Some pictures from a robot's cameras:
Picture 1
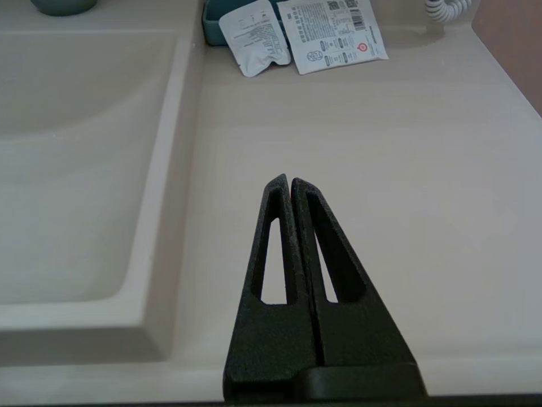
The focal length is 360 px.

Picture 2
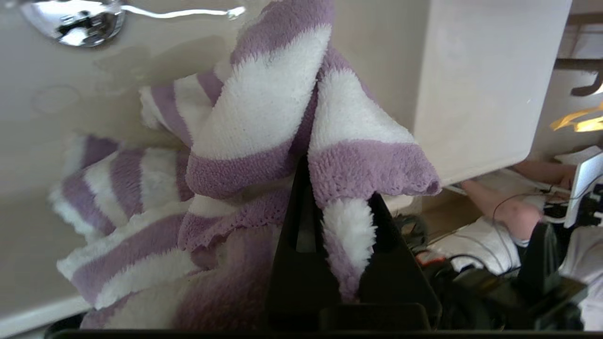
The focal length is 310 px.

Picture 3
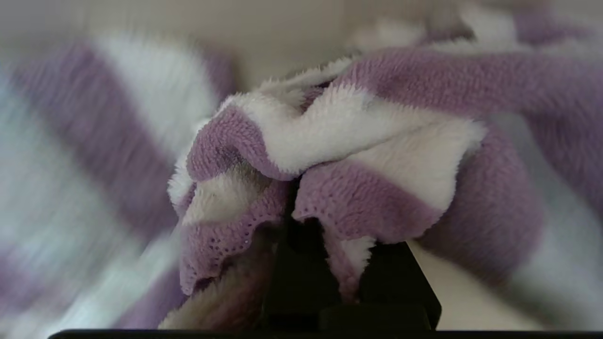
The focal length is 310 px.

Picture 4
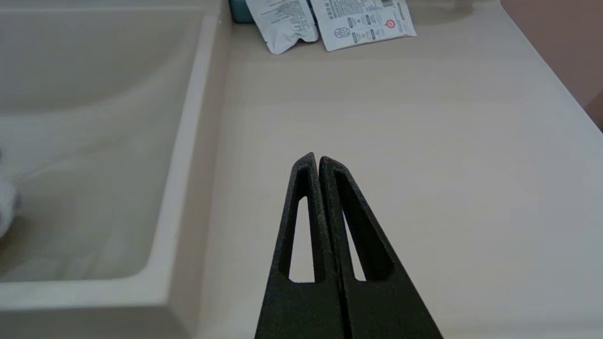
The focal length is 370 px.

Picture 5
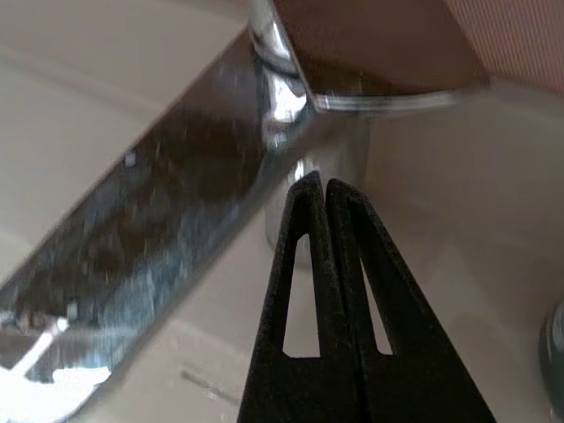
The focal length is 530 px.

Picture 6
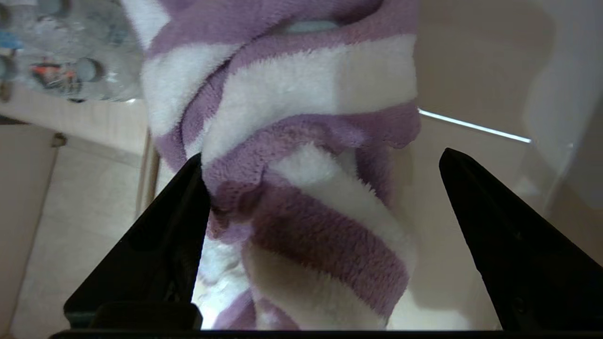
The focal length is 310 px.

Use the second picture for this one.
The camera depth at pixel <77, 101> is twenty-eight centimetres.
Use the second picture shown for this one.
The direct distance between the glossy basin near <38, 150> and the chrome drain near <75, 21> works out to twelve centimetres.
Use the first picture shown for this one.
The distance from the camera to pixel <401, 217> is thirty centimetres.
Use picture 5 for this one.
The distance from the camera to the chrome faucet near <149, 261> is fourteen centimetres.
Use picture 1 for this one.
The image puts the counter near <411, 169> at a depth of thirty-four centimetres.
